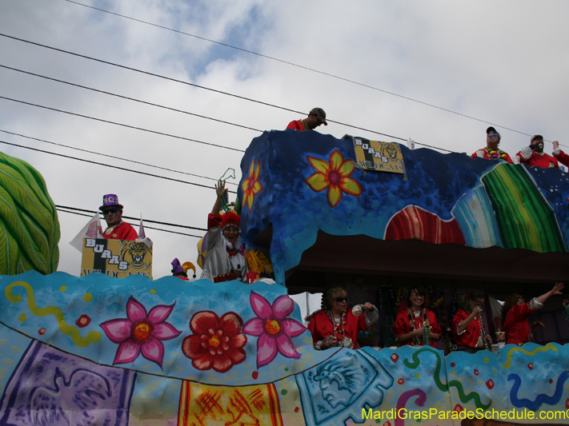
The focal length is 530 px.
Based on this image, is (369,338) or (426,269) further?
(426,269)

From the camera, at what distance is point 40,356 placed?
173 inches

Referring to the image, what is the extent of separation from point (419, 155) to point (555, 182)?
2.32 m

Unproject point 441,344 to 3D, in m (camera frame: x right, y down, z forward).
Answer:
(2.50, 2.09, 8.34)

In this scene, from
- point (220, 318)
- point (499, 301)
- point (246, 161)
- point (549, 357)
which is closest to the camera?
point (220, 318)

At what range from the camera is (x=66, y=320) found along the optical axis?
4.59 metres

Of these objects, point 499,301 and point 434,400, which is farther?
point 499,301

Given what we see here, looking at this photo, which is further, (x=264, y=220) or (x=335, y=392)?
(x=264, y=220)

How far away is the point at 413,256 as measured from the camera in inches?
309

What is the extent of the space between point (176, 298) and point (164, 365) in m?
0.63

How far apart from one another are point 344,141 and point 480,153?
259 cm

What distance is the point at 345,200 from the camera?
6239mm

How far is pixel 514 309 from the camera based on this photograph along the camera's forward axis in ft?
22.4

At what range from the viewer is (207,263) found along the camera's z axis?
645 cm

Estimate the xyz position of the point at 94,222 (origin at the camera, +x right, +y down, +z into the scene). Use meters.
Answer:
(-2.35, 0.12, 6.54)

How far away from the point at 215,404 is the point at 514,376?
134 inches

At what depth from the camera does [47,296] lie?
4613 mm

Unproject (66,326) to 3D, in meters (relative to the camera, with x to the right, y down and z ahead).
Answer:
(-1.87, 0.98, 4.56)

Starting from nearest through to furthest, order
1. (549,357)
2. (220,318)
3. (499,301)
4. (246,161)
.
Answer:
(220,318)
(549,357)
(246,161)
(499,301)

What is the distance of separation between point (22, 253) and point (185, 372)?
1912mm

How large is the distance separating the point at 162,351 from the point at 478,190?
4643 millimetres

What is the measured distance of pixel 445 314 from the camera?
841 centimetres

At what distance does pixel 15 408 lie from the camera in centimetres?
422
